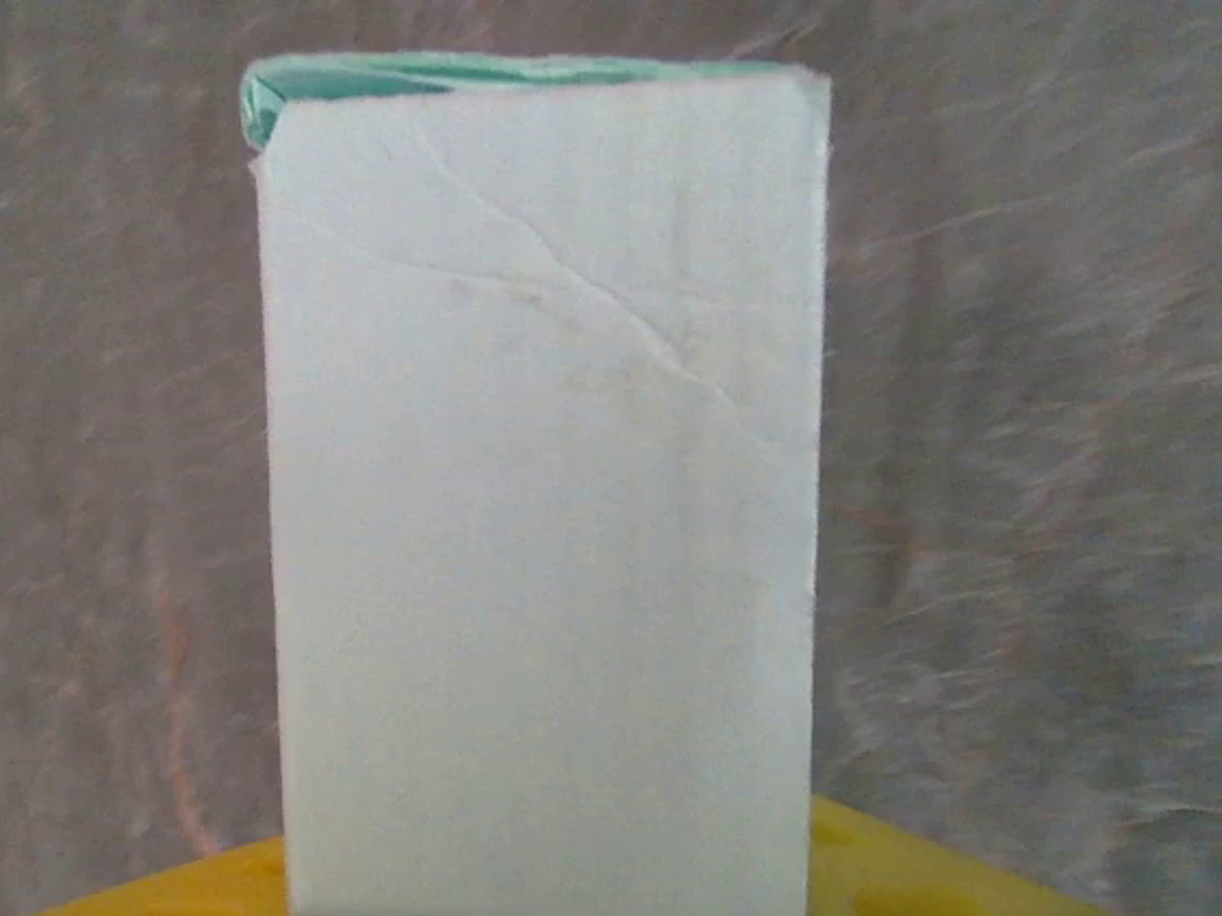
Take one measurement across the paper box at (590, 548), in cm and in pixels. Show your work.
Real size ~ 4.0 cm
Edge pixels: (274, 548), (815, 548)
Apparent size = 815 - 274 = 541 px
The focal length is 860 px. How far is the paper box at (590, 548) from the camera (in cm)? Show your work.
Depth = focal length * real size / apparent size = 860 * 4.0 / 541 = 6.4 cm
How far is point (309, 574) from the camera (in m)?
0.07
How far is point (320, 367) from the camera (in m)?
0.06
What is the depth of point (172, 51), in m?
0.21
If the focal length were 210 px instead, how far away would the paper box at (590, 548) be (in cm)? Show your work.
Depth = focal length * real size / apparent size = 210 * 4.0 / 541 = 1.6 cm
